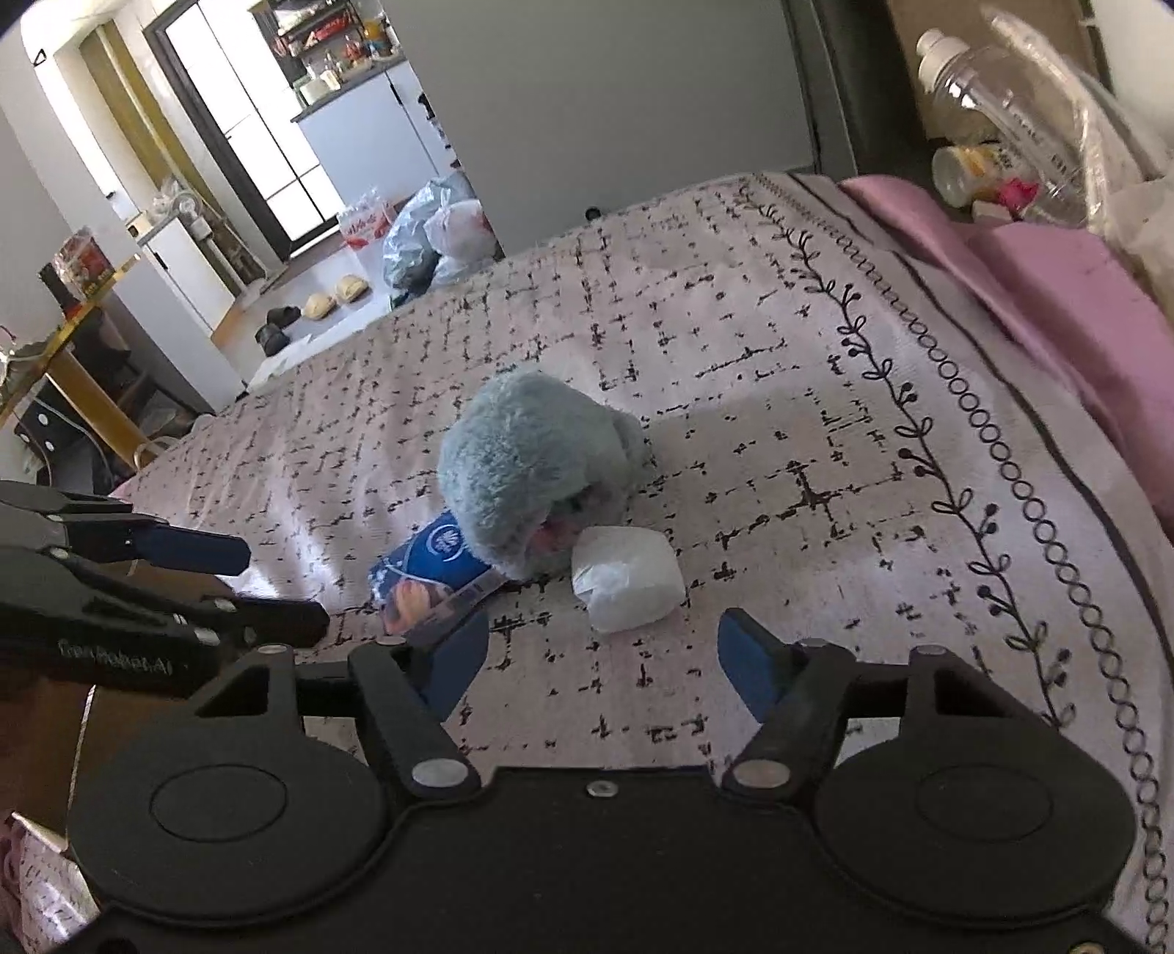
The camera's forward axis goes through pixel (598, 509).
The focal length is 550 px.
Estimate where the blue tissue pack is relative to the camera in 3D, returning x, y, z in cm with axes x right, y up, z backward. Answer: [-8.4, -4.6, -25.8]
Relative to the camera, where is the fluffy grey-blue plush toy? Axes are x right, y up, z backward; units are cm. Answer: [-2.7, 1.0, -22.0]
